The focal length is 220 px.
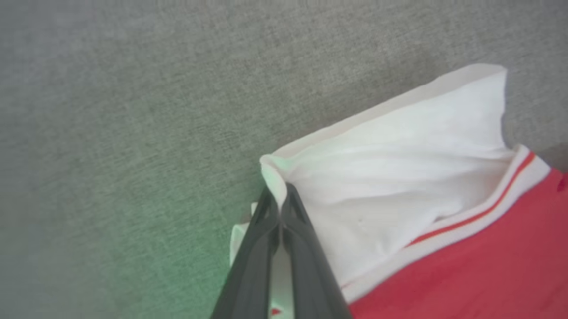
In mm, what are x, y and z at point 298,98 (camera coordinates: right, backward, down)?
(8, -108, -28)

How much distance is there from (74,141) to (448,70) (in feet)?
0.622

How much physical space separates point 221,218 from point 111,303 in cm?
7.3

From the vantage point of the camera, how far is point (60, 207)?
0.322 feet

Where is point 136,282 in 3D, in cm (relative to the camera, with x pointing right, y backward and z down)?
(-7.3, -10.7, 6.5)

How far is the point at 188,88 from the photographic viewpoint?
0.332 ft

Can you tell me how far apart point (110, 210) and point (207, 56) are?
0.086 meters

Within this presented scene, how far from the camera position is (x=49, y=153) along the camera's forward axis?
0.095m

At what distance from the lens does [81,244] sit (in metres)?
0.101

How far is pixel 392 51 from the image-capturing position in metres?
0.112

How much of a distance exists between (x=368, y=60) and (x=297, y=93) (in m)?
0.041

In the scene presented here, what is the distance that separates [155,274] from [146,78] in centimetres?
9.5

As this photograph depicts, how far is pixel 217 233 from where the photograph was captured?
0.109 meters

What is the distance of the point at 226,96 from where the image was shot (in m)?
0.104

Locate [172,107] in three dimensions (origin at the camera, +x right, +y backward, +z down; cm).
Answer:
(-5.1, -10.1, -2.2)

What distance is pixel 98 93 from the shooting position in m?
0.096

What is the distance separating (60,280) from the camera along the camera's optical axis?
4.03 inches

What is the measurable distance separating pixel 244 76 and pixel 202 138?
36mm
